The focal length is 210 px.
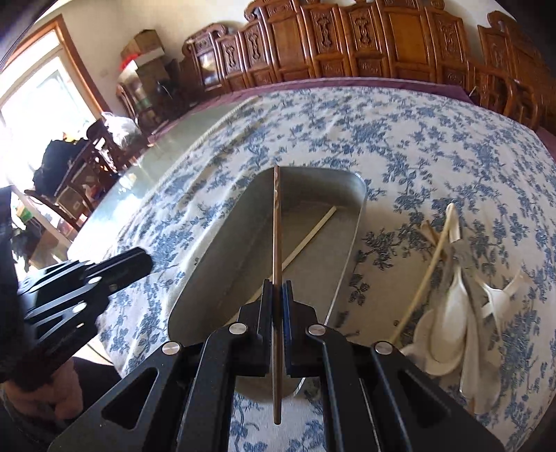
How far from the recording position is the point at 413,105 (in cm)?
35.4

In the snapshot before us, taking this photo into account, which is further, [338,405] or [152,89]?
[152,89]

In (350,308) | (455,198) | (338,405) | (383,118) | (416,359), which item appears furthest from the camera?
(383,118)

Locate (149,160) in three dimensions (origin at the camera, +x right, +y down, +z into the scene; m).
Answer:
(-0.438, -0.256, 0.609)

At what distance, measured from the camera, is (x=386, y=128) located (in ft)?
1.04

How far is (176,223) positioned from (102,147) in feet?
4.96

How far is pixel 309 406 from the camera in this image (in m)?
0.13

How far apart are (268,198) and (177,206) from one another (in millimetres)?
190

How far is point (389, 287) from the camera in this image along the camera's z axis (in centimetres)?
17.2

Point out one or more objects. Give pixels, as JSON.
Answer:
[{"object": "grey metal tray", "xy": [358, 208]}, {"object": "dark brown chopstick", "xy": [277, 216]}]

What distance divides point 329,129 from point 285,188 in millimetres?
194

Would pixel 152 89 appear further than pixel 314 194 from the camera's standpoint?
Yes

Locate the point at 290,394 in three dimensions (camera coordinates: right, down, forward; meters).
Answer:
(0.011, 0.132, 0.141)

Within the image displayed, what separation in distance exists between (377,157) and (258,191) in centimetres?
18.5

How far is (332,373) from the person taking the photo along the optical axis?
0.06m

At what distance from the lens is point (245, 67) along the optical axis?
115.4 centimetres

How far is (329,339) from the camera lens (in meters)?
0.07

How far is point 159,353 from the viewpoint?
0.06 metres
